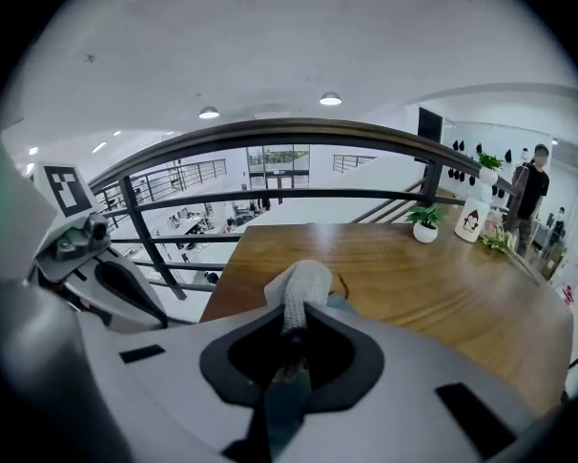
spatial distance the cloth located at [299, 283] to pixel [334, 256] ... 0.17 meters
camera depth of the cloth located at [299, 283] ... 0.11 meters
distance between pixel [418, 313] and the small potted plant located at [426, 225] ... 0.23 meters
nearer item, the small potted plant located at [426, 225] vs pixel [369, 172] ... the small potted plant located at [426, 225]
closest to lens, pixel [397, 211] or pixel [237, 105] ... pixel [397, 211]
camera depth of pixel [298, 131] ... 0.37 meters
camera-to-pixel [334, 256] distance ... 0.26 meters
